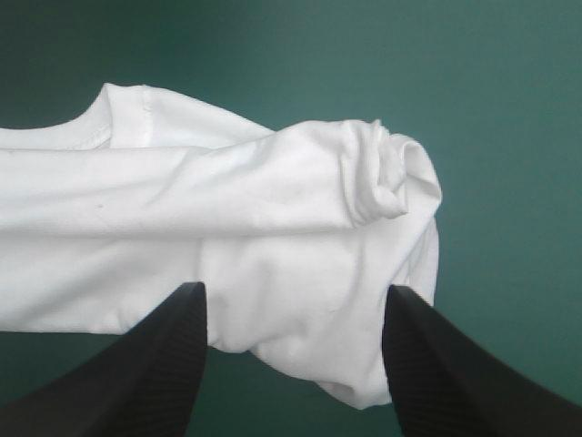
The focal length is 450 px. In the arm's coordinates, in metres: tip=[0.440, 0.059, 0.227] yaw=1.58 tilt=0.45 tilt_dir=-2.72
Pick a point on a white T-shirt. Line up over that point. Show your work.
White T-shirt: at (136, 186)
Where the gripper would land: (331, 272)
Gap right in the image ≈ -0.120 m
Gap up in the image ≈ 0.044 m
Image right, in the arm's axes = (cos(yaw), sin(yaw)) = (cos(1.58), sin(1.58)) = (-0.009, 1.000)
Image up, in the arm's axes = (-sin(yaw), cos(yaw)) = (-1.000, -0.009)
Move = gap right × image right + gap up × image up = -0.120 × (-0.009, 1.000) + 0.044 × (-1.000, -0.009) = (-0.043, -0.120) m
New position = tip + move = (0.440, 0.059) + (-0.043, -0.120) = (0.397, -0.061) m
Length of the move = √((-0.043)² + (-0.120)²) = 0.127 m
Lined up before moving (within 0.02 m)? 0.127 ≥ 0.02, so no
